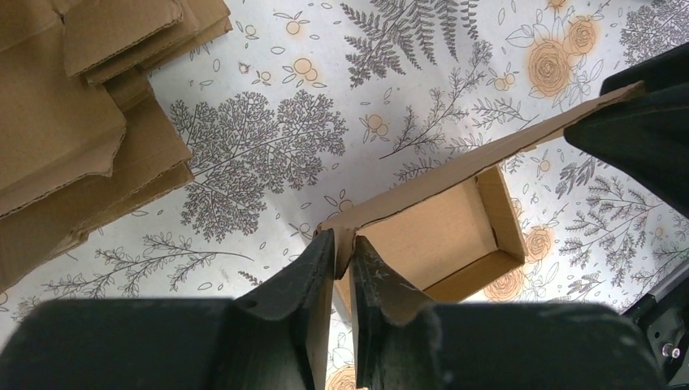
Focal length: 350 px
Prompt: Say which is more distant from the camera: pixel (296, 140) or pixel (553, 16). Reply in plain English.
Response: Pixel (553, 16) is the more distant one.

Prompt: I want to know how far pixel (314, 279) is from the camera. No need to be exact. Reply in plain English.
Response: That's 94 mm.

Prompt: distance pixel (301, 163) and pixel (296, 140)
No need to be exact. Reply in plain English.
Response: 15 mm or so.

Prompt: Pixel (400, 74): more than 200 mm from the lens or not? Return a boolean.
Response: true

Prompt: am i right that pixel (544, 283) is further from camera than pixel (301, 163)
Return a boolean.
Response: true

